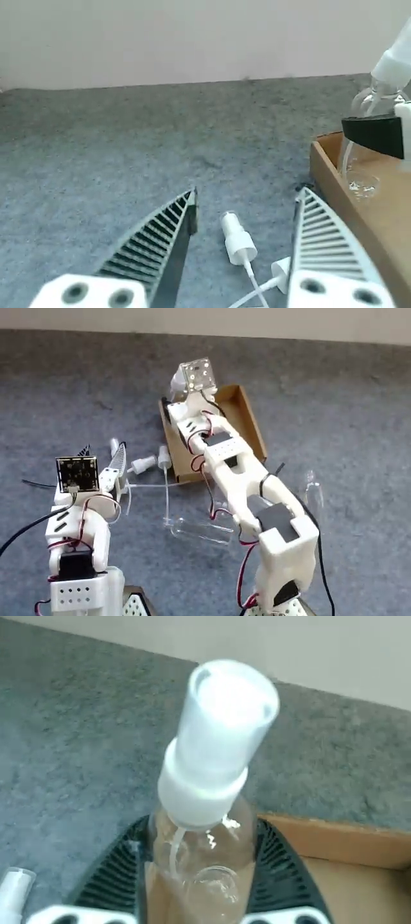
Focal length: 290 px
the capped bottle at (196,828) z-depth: 95 mm
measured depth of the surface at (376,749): 244 mm
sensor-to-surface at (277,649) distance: 289 mm
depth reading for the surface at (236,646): 306 mm
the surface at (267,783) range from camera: 229 mm
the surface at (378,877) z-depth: 179 mm
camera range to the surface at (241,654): 309 mm
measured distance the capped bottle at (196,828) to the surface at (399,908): 148 mm
